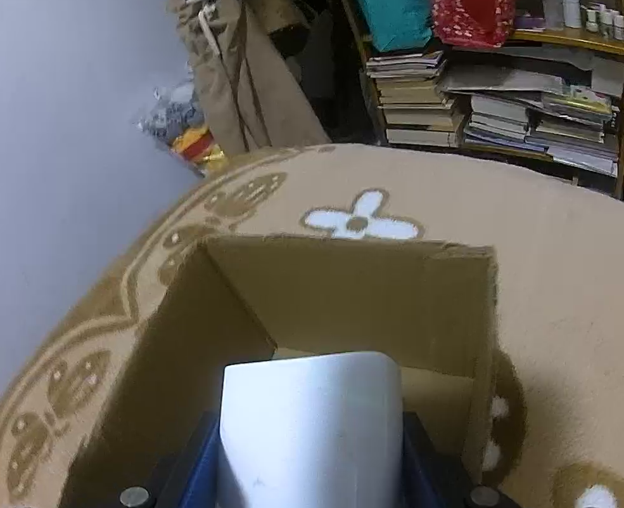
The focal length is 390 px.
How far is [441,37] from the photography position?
734 mm

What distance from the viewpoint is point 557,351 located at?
20.6cm

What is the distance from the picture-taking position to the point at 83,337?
38.6 cm

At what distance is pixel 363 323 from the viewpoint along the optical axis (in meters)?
0.20

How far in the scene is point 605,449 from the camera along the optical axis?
0.499 feet

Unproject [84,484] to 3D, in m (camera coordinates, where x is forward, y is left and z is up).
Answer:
(0.125, 0.099, -0.094)

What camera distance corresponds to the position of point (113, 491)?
13.7cm

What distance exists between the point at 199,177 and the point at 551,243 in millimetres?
1259

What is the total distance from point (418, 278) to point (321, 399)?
0.08m

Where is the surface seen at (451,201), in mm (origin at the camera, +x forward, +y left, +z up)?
(337, -125, 50)

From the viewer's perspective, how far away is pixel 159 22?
3.453 ft

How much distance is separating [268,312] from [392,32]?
2.804ft

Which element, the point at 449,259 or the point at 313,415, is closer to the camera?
the point at 313,415

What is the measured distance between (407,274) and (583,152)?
3.100 feet

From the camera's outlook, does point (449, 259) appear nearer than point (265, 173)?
Yes

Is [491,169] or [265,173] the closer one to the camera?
[491,169]

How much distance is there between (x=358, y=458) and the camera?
0.09 metres

